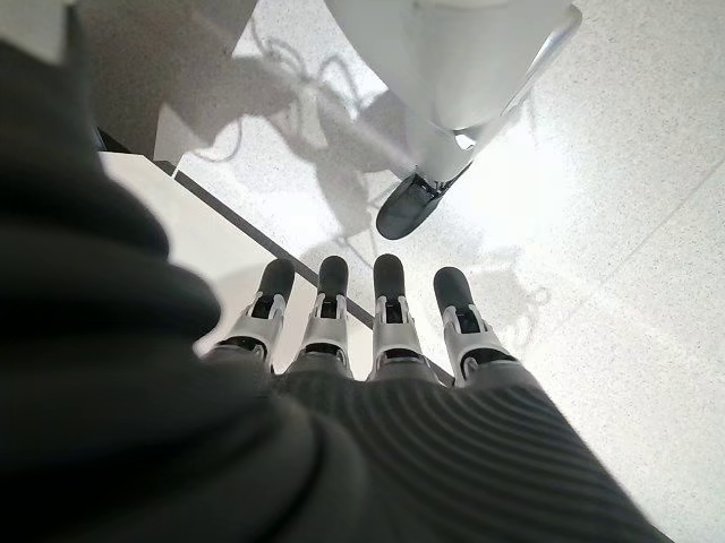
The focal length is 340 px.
the depth at the surface at (650, 224)?
Options: 452 mm | 844 mm
Answer: 452 mm
Let me know whether the surface at (477, 217) is farther from the camera than 300 mm.
Options: Yes | No
Answer: Yes
How far from the surface at (660, 83) is the surface at (94, 42)?
Options: 559 mm | 856 mm | 1309 mm
Answer: 856 mm
